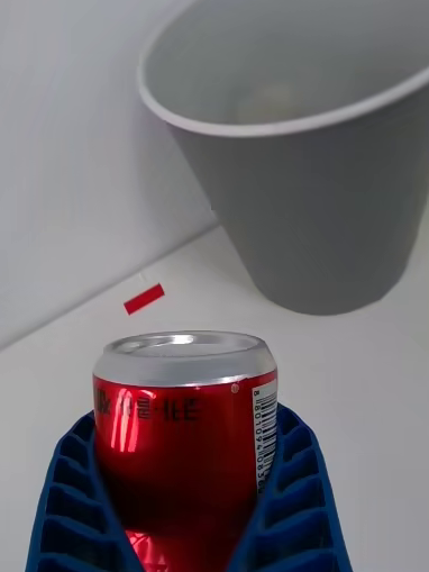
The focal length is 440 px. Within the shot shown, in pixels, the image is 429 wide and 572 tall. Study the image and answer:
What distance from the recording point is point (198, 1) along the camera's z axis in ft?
1.075

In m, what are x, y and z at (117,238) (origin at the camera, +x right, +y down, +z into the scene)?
(-0.103, -0.050, 0.462)

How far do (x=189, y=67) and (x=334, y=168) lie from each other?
162 mm

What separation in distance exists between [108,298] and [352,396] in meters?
0.275

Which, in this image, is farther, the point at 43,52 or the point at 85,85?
the point at 85,85

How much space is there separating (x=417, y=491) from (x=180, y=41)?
36.7 centimetres

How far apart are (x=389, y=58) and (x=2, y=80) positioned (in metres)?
0.287

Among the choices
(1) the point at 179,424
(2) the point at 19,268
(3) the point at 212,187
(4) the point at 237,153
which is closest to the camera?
(1) the point at 179,424

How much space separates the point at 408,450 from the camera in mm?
330

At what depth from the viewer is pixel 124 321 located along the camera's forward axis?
46.8 centimetres

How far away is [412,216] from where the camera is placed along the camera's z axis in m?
0.325

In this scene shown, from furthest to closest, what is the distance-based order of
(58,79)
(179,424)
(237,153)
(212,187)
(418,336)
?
1. (418,336)
2. (58,79)
3. (212,187)
4. (237,153)
5. (179,424)

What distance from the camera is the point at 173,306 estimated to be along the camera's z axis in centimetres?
46.2

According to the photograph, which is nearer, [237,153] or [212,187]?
[237,153]

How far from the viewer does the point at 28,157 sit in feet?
1.188

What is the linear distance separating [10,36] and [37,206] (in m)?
0.142

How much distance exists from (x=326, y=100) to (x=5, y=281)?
35.0 centimetres

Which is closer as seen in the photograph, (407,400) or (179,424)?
(179,424)

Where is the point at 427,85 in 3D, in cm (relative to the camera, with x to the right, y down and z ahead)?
(10.0, -9.4, 21.2)

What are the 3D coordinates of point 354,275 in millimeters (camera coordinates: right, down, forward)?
(110, -8, 353)

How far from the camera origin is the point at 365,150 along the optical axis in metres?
0.235

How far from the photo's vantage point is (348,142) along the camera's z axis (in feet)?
0.742

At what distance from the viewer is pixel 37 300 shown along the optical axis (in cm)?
47.0
